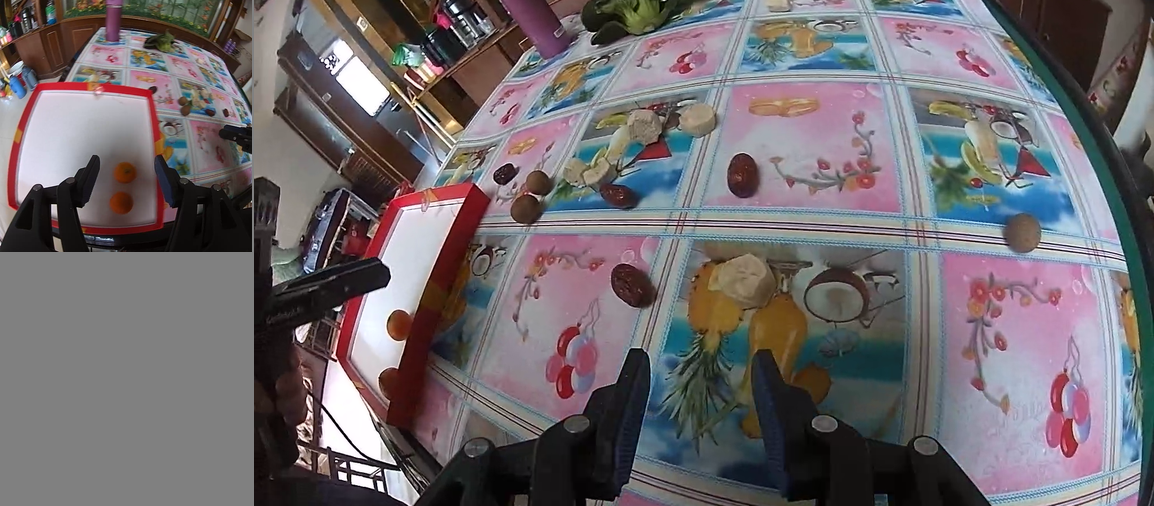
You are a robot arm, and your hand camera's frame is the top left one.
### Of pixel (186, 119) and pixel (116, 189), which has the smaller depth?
Should be pixel (116, 189).

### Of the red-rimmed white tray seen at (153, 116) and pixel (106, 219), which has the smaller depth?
Should be pixel (106, 219).

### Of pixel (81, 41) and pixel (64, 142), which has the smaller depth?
Should be pixel (64, 142).

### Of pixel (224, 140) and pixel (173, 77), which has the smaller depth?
Should be pixel (224, 140).

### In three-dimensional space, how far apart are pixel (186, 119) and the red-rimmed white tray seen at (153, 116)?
That's roughly 96 millimetres.

